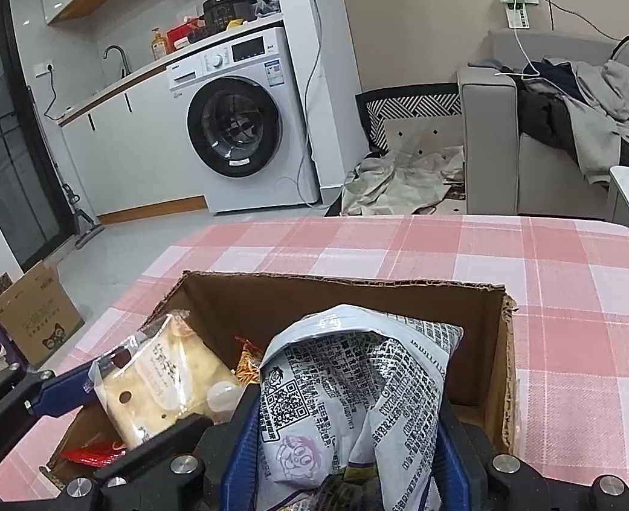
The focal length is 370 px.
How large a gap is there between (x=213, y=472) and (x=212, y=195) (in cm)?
252.8

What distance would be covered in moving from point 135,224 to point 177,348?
114.43 inches

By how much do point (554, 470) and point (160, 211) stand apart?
2923 millimetres

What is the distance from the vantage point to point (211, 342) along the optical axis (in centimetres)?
27.3

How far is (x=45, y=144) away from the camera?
237.5 centimetres

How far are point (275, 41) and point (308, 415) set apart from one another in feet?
6.848

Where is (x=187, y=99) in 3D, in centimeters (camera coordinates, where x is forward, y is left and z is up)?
(207.6, 79.4, 98.2)

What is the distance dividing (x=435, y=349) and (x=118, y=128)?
290.6 centimetres

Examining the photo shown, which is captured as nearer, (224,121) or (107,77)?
(224,121)

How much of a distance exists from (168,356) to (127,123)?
271.1cm

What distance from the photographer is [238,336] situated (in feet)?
0.884

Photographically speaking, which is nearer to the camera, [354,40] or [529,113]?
[529,113]

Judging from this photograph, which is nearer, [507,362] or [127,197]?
[507,362]

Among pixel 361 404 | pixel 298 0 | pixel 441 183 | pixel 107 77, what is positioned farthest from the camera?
pixel 107 77

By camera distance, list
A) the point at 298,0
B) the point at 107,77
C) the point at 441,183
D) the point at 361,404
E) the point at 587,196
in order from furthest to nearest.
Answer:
the point at 107,77, the point at 441,183, the point at 298,0, the point at 587,196, the point at 361,404

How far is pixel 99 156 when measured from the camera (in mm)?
2564

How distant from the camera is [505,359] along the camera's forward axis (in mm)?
137

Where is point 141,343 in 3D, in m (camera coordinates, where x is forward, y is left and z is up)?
(0.191, 0.099, -0.047)

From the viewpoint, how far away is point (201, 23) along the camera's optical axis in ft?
7.199

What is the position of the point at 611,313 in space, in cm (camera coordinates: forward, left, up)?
(27.1, -28.6, -4.7)

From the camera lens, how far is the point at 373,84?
2.641m

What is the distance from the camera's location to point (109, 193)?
275.3cm

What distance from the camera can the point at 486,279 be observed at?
0.356m
